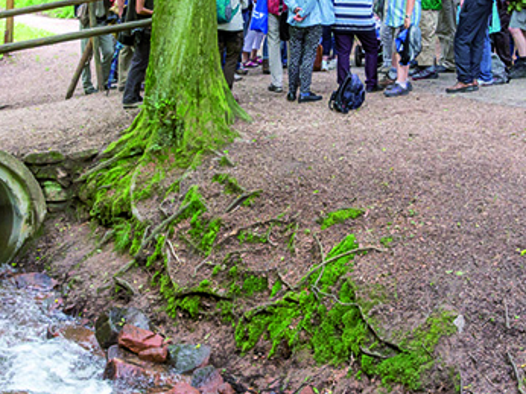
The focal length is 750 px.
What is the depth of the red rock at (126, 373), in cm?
574.2
